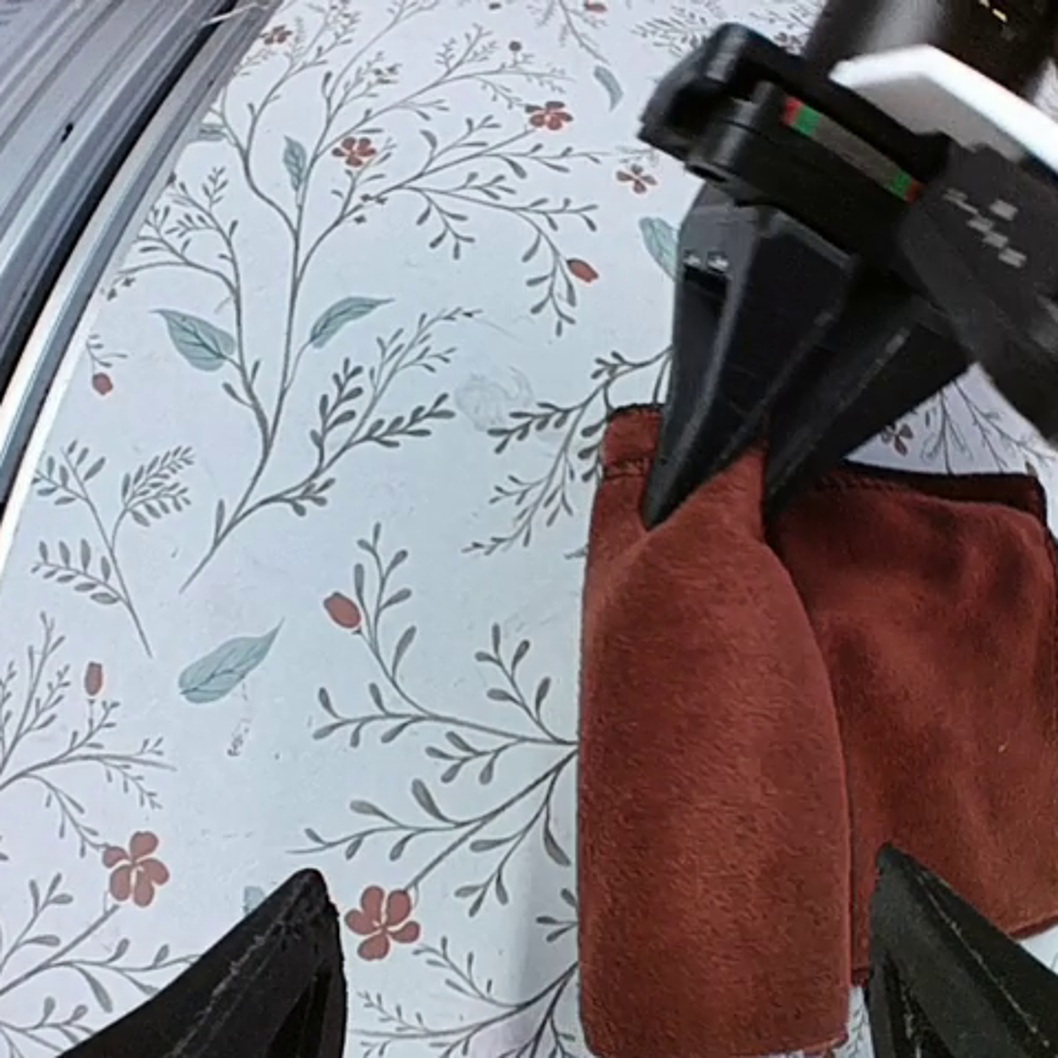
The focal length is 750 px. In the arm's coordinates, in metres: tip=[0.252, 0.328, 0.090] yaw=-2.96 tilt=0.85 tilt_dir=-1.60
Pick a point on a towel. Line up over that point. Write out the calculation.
Towel: pixel (909, 651)
Going straight down, the gripper lands at: (527, 867)
Error right in the picture ≈ 0.101 m
Error up in the picture ≈ 0.052 m
Picture right, in the arm's axes = (cos(yaw), sin(yaw)) = (cos(-2.96), sin(-2.96)) = (-0.984, -0.181)
Picture up, in the arm's axes = (-sin(yaw), cos(yaw)) = (0.181, -0.984)
Move = error right × picture right + error up × picture up = 0.101 × (-0.984, -0.181) + 0.052 × (0.181, -0.984) = (-0.090, -0.069) m
Target = tip + move = (0.252, 0.328) + (-0.090, -0.069) = (0.162, 0.259) m
Distance to move = √((-0.090)² + (-0.069)²) = 0.113 m
Lined up already (within 0.02 m)? 0.113 ≥ 0.02, so no
